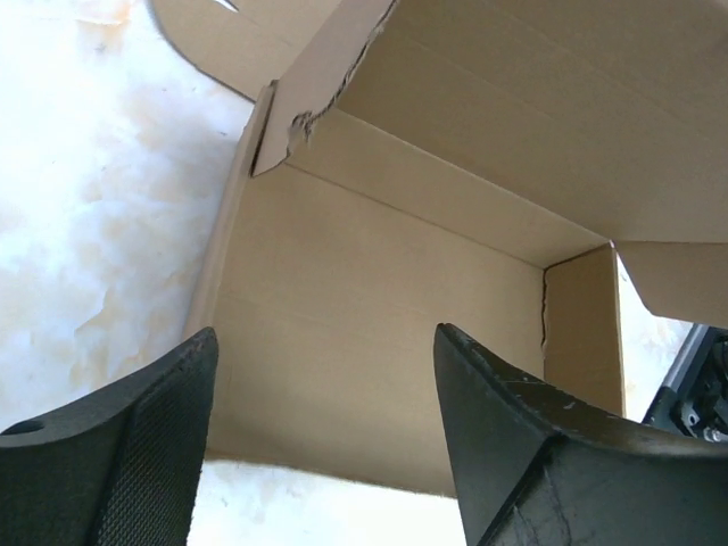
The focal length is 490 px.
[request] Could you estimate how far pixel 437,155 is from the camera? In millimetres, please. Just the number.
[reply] 279
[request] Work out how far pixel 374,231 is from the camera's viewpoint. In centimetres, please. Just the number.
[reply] 33.1
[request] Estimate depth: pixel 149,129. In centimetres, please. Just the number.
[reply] 27.8
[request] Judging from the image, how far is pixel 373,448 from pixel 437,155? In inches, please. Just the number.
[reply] 6.9
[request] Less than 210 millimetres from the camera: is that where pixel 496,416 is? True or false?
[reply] true
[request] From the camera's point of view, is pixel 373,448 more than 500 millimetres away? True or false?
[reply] false
